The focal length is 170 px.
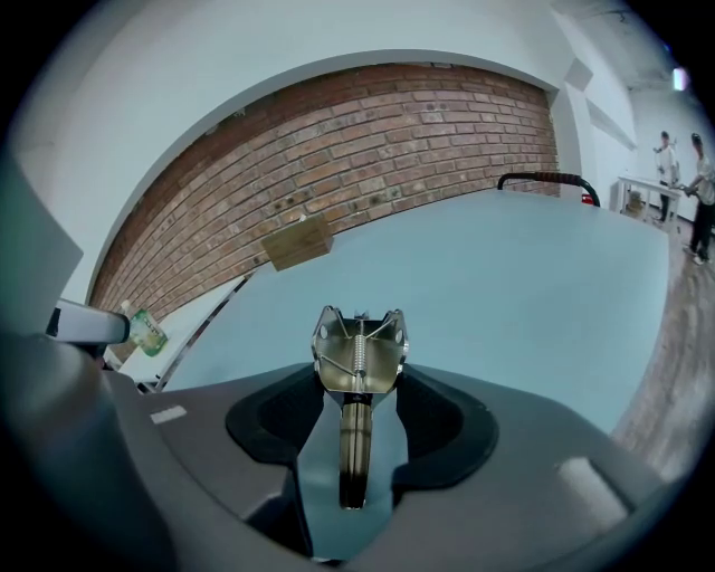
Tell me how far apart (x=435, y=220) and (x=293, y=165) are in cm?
57.4

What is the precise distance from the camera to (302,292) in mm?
321

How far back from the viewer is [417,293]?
21.1 cm

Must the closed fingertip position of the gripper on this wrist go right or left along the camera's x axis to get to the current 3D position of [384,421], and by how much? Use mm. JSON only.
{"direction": "right", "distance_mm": 25}

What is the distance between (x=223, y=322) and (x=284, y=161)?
61.9 cm

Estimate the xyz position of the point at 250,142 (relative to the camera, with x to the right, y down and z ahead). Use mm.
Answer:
(-439, -566, 487)

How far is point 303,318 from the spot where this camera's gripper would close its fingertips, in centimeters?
15.7

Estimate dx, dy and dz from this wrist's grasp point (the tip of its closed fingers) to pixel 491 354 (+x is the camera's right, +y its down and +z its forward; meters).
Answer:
(0.116, 0.007, 0.005)

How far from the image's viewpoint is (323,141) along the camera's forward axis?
53.5 centimetres

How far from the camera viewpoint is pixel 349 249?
454 millimetres

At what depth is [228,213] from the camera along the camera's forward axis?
1.972 feet

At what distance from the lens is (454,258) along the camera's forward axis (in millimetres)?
251

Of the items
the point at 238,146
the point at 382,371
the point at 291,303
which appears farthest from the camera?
the point at 238,146

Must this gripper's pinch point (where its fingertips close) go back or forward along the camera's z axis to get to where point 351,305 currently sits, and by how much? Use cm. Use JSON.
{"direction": "forward", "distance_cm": 12.9}

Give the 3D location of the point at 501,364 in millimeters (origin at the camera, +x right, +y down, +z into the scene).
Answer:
(112, 65, 101)

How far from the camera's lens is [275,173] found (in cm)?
56.7

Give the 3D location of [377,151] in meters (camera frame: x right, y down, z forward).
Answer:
(0.071, -0.529, 0.574)

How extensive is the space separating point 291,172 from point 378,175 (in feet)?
1.162

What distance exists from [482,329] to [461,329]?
0.019 metres

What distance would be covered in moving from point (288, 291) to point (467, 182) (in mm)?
887

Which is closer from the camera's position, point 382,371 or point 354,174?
point 382,371

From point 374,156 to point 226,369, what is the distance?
0.788 metres

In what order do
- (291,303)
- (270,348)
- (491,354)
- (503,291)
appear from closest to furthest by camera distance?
(491,354) → (503,291) → (270,348) → (291,303)

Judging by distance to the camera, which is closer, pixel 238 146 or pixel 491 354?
pixel 491 354

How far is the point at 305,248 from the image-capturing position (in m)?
0.481

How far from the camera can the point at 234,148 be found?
481 millimetres
